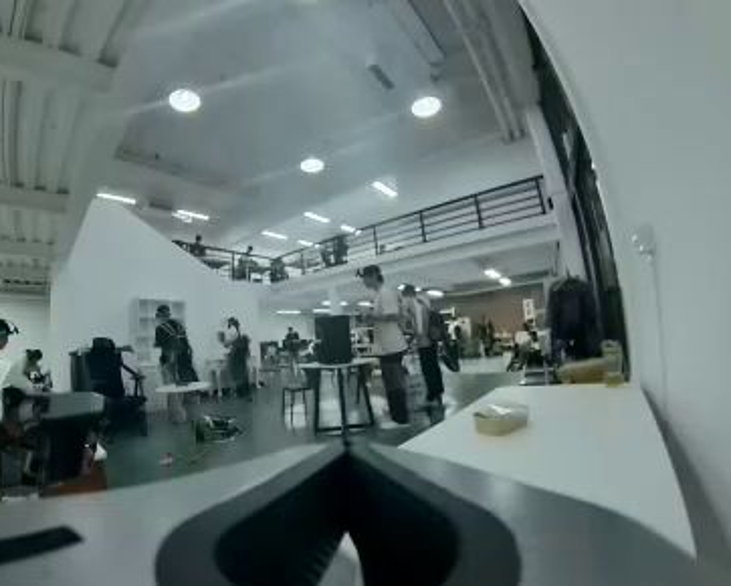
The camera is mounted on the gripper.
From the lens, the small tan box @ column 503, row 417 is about 76 centimeters away.
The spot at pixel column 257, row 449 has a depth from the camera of 267 centimeters.
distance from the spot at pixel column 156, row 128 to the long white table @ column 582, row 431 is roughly 790 centimeters
